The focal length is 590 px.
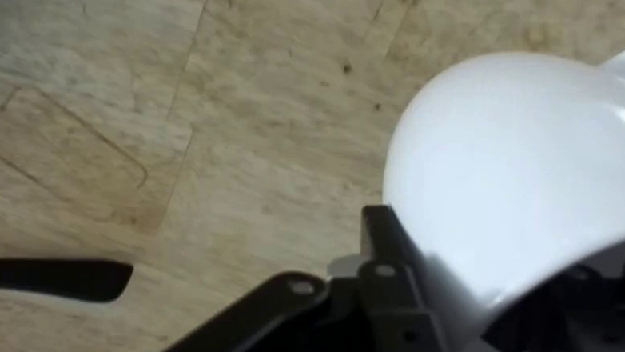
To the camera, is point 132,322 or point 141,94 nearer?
point 141,94

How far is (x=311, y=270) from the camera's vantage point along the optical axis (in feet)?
1.067

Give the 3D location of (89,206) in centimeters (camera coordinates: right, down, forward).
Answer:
(-11.2, 1.5, 29.2)

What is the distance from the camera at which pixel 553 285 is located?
11.9 centimetres

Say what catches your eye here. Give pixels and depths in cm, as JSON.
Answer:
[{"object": "white mug", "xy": [535, 150], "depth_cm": 13.0}, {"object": "tabletop", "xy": [280, 78], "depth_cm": 27.6}]

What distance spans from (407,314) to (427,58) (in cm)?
19.9

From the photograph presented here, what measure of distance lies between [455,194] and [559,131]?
2.6cm

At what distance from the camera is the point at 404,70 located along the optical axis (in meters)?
0.282

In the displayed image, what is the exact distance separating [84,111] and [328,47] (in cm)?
11.7

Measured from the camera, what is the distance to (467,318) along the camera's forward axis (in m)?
0.126

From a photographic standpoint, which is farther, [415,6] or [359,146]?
[359,146]

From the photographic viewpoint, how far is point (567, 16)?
28.0cm

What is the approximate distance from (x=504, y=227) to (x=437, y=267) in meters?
0.019

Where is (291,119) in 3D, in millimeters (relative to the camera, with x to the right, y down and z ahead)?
(-10, -27, 285)

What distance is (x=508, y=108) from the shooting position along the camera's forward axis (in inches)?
5.48

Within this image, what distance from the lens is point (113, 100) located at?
271 mm

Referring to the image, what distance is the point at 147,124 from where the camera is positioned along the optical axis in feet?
0.910
